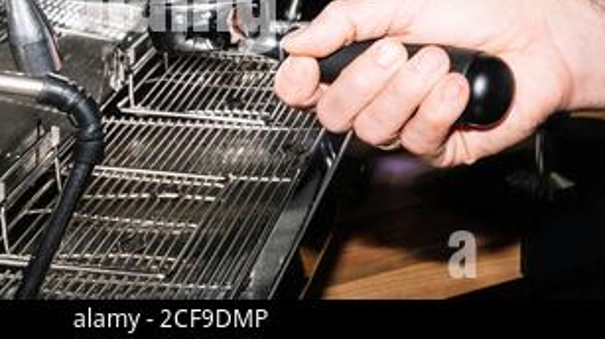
The camera depth at the curved metal pipe at pixel (12, 85) is 822 millimetres.
The nearer to the camera, of the metal drip tray at pixel (168, 192) and the spot at (205, 71), is the metal drip tray at pixel (168, 192).
The distance from the metal drip tray at pixel (168, 192) to the black rubber hose at pixel (75, 178) is 103 millimetres.
